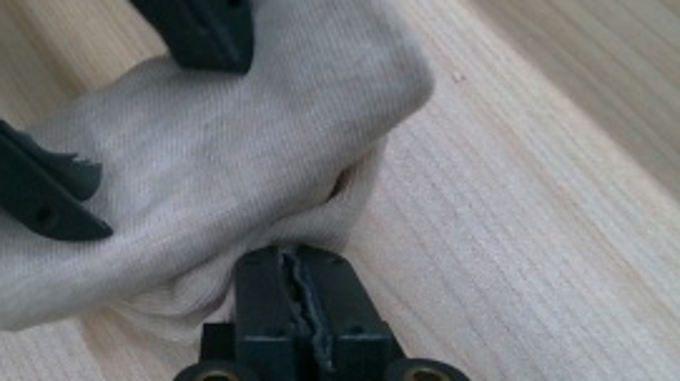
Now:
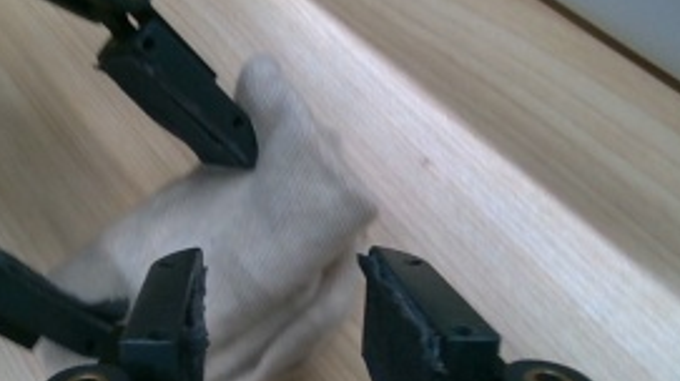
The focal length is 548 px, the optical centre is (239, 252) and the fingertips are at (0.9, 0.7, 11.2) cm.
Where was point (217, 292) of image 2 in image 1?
[206, 189]
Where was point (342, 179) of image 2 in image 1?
[398, 33]
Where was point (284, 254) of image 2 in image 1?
[307, 139]
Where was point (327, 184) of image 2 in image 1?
[375, 40]
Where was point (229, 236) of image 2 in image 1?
[229, 120]
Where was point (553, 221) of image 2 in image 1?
[601, 159]
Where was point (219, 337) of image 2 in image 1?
[203, 248]
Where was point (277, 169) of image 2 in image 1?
[299, 23]
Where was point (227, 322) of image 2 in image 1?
[217, 227]
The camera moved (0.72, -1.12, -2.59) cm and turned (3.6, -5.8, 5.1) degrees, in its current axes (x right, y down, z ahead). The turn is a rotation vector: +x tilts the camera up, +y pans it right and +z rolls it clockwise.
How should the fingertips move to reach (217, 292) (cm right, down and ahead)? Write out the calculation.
Same point in image 1: (206, 189)
Lens distortion: small
With the camera's turn undone = (206, 189) rotated by (-3.6, 5.8, -5.1) degrees = (258, 224)
Disparity in y = 224 - 292 = -68 px
Pixels from centre = 224 - 252 = -28 px
Depth = (focal length · move down - pixels from centre · move ahead) / disparity = (548 · (-1.12) - (-28) · (-2.59)) / (-68) = (-613.76 - 72.52) / (-68) = -686.28 / (-68) = 10.1 cm
Right of the camera = (x - centre x) · depth / focal length = (217 - 239) · 10.1 / 548 = -0.4 cm
Down from the camera = (y - centre y) · depth / focal length = (292 - 252) · 10.1 / 548 = 0.7 cm
From the fingertips = (right, down, depth) - fingertips = (-0.4, 0.7, 10.1) - (0.9, 0.7, 11.2) = (-1.3, 0.0, -1.1) cm
Would closing now pinch that exact spot? yes
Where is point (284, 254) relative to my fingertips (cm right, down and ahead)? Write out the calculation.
Same point in image 1: (307, 139)
Lens distortion: small
With the camera's turn undone = (307, 139) rotated by (-3.6, 5.8, -5.1) degrees = (354, 165)
Disparity in y = 165 - 254 = -89 px
Pixels from centre = 165 - 252 = -87 px
Depth = (focal length · move down - pixels from centre · move ahead) / disparity = (548 · (-1.12) - (-87) · (-2.59)) / (-89) = (-613.76 - 225.33) / (-89) = -839.09 / (-89) = 9.4 cm
Right of the camera = (x - centre x) · depth / focal length = (284 - 239) · 9.4 / 548 = 0.8 cm
Down from the camera = (y - centre y) · depth / focal length = (254 - 252) · 9.4 / 548 = 0.0 cm
From the fingertips = (right, down, depth) - fingertips = (0.8, 0.0, 9.4) - (0.9, 0.7, 11.2) = (-0.1, -0.7, -1.8) cm
Would closing now pinch that exact spot? maybe
